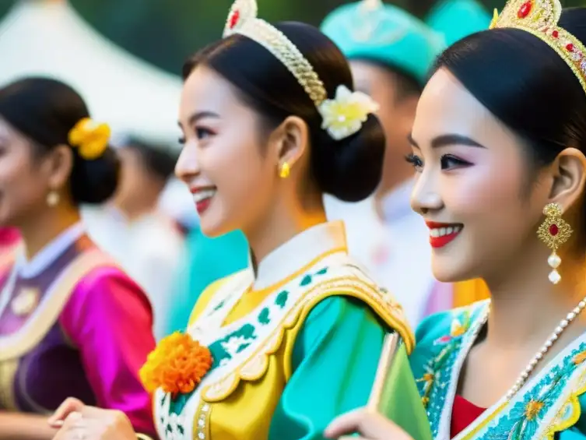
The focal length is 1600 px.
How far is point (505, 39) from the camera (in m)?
1.547
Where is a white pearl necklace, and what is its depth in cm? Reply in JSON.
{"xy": [546, 343], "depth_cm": 157.3}
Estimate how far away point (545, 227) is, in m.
1.559
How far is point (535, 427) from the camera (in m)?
1.508
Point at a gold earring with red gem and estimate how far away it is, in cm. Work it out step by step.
Location: (554, 237)
Edge pixels: (553, 203), (555, 284)
Span in the image = √((555 - 553)² + (284 - 203)²) = 81 px
True span ≈ 7.9 cm
Distance from the camera = focal length × true span / span in the image = 1600 × 7.9 / 81 = 156.0 cm
